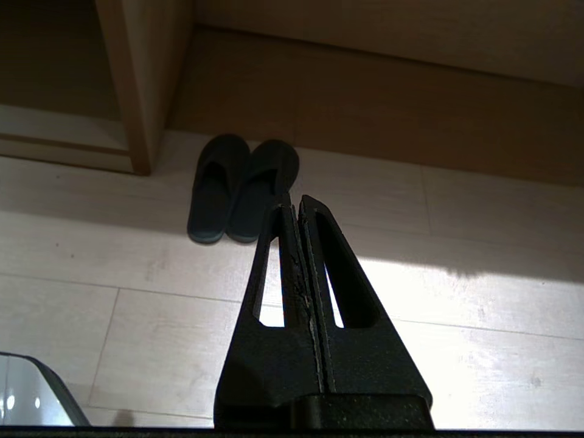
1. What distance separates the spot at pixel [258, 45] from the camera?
1052 millimeters
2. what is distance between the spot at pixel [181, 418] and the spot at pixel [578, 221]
958 millimeters
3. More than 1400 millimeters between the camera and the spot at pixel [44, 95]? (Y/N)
N
